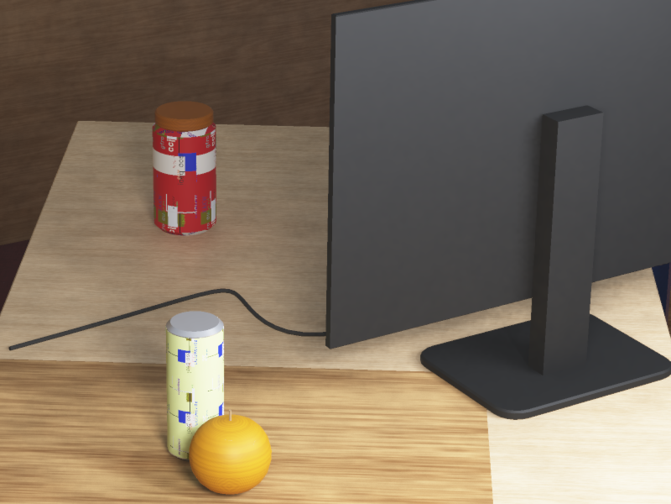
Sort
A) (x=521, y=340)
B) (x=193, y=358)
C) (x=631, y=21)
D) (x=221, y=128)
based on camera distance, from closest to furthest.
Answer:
(x=193, y=358) → (x=631, y=21) → (x=521, y=340) → (x=221, y=128)

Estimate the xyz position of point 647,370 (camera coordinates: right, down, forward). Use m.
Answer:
(0.316, 0.120, 2.211)

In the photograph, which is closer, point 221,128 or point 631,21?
point 631,21

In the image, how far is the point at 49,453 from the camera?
204.8cm

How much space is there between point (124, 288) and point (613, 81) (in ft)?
1.976

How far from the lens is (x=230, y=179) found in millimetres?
2713

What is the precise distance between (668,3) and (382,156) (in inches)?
13.75

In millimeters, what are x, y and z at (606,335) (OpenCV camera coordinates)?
(284, 87, 2287)

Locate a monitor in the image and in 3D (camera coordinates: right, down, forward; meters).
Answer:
[500, 186], at (0.160, -0.064, 2.116)

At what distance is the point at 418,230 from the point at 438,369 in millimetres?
191

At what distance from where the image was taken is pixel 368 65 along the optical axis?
1.981 meters

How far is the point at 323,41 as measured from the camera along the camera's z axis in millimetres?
5168

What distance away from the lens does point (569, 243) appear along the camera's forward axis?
2154mm

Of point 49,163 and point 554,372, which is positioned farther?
point 49,163

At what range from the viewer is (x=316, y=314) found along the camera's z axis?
2.347 m

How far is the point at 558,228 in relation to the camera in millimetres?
2139

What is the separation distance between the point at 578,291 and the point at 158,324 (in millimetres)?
452

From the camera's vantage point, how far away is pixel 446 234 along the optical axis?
6.890 feet
